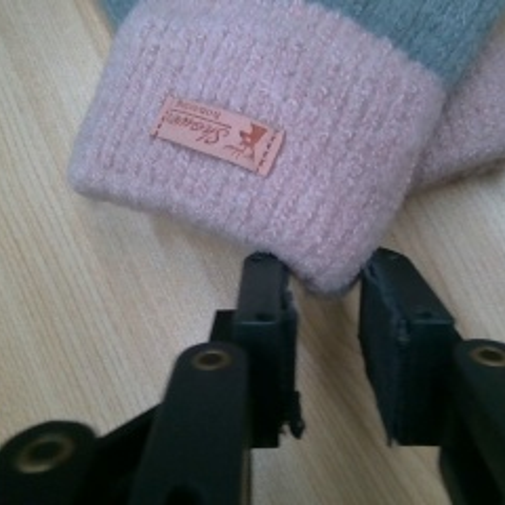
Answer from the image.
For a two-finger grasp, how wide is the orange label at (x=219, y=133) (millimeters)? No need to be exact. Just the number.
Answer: 11
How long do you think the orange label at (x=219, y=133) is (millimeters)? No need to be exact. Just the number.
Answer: 29
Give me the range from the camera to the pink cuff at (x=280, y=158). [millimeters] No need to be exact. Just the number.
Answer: 105
